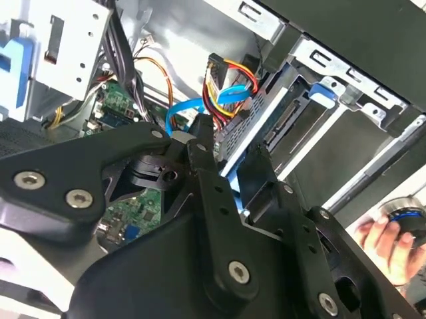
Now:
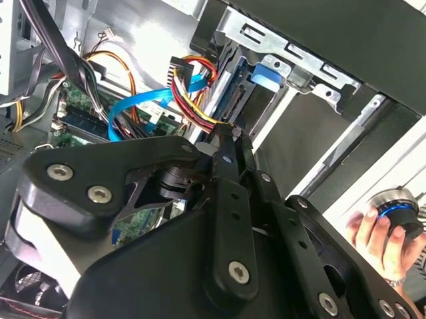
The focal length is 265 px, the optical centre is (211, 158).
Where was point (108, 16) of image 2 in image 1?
[151, 24]
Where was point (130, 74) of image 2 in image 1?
[168, 80]
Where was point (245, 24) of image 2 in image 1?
[315, 50]
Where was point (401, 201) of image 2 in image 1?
[411, 209]
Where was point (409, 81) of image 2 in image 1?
out of view
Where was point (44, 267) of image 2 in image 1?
on the gripper
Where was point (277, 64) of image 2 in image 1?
[334, 84]
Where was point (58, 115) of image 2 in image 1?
[96, 115]
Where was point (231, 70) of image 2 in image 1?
[287, 86]
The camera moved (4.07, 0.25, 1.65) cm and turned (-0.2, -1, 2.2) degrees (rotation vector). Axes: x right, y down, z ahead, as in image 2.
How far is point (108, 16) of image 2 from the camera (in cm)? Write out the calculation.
In image 1: (151, 24)
Lens distortion: small
Without the rotation = (151, 24) rotated by (0.2, 1, -2.2) degrees = (151, 26)
Shift in x = 151 − 108 = 43 px
Pixels from centre = 151 − 211 = -60 px
Depth = (focal length × move right − pixels from centre × move ahead) / shift = (265 × 4.07 − (-60) × 1.65) / 43 = (1078.55 − (-99)) / 43 = 1177.55 / 43 = 27.4 cm
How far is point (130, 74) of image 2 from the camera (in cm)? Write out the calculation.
In image 1: (168, 80)
Lens distortion: small
Without the rotation = (168, 80) rotated by (0.2, 1, -2.2) degrees = (170, 81)
Shift in x = 170 − 130 = 40 px
Pixels from centre = 170 − 211 = -41 px
Depth = (focal length × move right − pixels from centre × move ahead) / shift = (265 × 4.07 − (-41) × 1.65) / 40 = (1078.55 − (-67.65)) / 40 = 1146.2 / 40 = 28.7 cm
